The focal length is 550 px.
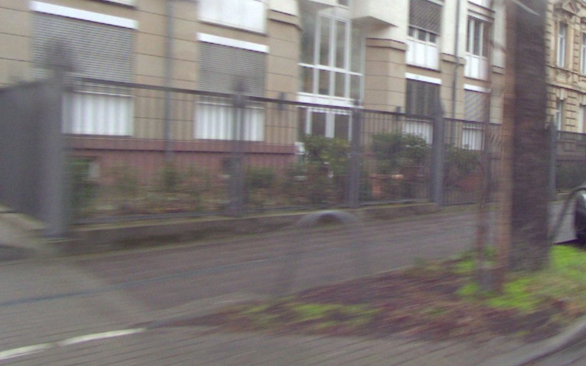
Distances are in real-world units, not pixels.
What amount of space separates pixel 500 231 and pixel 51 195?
499cm

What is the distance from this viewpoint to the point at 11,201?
8308 millimetres

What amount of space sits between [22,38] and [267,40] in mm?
6101

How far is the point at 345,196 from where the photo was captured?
1030 centimetres

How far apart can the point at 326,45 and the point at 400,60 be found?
10.8 ft

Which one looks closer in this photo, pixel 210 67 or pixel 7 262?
pixel 7 262

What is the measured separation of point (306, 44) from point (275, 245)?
1449cm

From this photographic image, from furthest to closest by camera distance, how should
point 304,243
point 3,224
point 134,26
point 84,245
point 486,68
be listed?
point 134,26
point 3,224
point 304,243
point 84,245
point 486,68

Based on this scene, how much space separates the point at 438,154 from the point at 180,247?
20.1ft

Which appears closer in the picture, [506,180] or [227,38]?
[506,180]

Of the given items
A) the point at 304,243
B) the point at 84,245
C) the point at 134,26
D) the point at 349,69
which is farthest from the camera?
the point at 349,69

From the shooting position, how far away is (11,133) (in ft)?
27.5

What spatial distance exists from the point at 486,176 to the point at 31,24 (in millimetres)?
10331

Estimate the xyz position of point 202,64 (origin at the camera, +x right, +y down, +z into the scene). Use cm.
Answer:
(-228, -293, 1444)

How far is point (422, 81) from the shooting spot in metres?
20.1

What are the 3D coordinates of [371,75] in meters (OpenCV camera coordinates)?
(2.74, -3.58, 18.79)

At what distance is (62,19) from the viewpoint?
40.5ft

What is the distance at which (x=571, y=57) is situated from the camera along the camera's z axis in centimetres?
2740

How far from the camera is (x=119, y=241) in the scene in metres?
7.17

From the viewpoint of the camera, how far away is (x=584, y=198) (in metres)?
8.31

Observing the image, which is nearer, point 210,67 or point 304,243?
point 304,243

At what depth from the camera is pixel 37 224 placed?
22.9ft

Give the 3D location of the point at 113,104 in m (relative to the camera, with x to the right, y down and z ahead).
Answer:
(-4.09, -1.75, 13.26)
